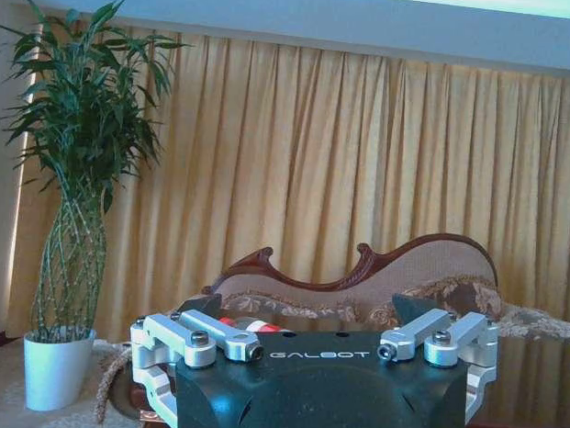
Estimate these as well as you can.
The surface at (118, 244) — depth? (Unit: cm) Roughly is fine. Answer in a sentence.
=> The camera sees the surface at (118, 244) at a depth of 258 centimeters.
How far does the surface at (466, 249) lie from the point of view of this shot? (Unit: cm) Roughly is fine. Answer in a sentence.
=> Measured from the camera, the surface at (466, 249) is 209 centimeters away.
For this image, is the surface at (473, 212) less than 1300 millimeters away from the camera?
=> No
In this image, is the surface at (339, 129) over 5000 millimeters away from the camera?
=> No
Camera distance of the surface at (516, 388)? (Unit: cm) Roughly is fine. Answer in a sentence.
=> The z-distance from the camera to the surface at (516, 388) is 60 centimeters.
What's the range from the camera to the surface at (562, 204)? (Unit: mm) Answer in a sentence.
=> From where the picture was taken, the surface at (562, 204) is about 2711 millimeters away.
